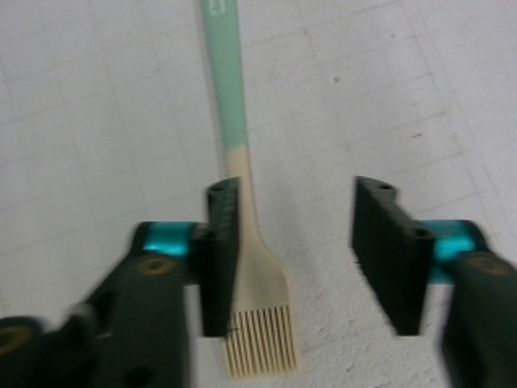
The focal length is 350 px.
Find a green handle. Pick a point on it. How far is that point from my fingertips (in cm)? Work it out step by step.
Where the fingertips would meet: pixel (289, 213), depth ~ 11.2 cm
Green handle: pixel (225, 63), depth ~ 16.4 cm
Forward = object depth - fingertip depth = 16.4 - 11.2 = 5.2 cm
Right of the fingertips ~ -2.6 cm
Down from the fingertips ~ -6.7 cm
Straight-line distance = sqrt(forward**2 + right**2 + down**2) = sqrt(5.2**2 + (-2.6)**2 + (-6.7)**2) = 8.9 cm
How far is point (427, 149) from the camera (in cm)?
15.8
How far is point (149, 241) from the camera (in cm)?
7.8
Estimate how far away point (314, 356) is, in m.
0.149
